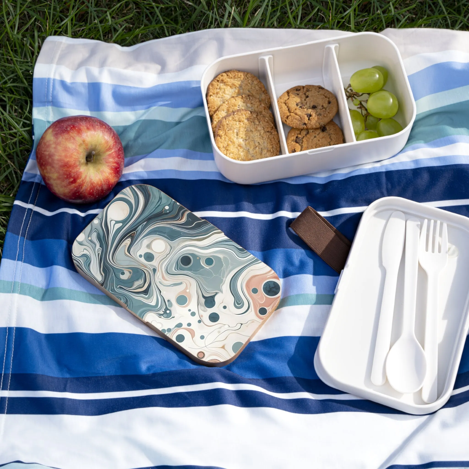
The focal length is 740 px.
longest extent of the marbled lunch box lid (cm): 17.5
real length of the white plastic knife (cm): 14.9
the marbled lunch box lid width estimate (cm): 10.5
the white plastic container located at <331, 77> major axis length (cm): 18.4
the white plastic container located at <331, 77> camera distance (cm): 68.5
